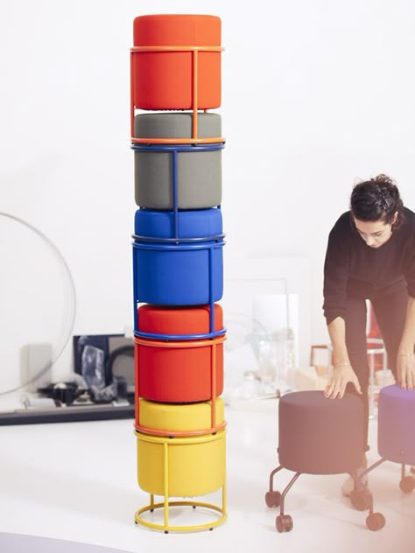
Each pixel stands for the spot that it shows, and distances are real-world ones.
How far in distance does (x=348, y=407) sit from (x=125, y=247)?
2.16 m

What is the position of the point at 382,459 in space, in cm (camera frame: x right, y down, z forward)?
(64, 67, 441)

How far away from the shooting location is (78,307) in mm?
6180

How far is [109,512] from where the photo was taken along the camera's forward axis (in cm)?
442

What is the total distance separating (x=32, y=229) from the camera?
609 cm

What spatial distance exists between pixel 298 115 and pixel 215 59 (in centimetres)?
221

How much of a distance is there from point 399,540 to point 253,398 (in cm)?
200

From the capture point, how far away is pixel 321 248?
6348mm

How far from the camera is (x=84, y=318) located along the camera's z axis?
6.20 meters

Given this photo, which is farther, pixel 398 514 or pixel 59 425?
pixel 59 425

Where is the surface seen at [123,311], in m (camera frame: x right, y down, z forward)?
(-0.43, 0.18, 6.22)

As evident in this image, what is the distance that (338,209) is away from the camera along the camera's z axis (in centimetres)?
633

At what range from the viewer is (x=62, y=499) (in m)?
4.59

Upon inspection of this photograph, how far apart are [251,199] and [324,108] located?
600mm

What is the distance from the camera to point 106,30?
6.05m

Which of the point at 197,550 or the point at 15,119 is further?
the point at 15,119

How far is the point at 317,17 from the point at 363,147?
71 cm

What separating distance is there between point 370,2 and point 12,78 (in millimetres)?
1867

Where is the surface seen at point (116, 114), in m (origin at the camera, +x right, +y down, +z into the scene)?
(-0.46, -0.82, 6.10)

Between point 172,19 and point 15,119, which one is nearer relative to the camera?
point 172,19

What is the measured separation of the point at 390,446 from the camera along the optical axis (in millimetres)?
4391
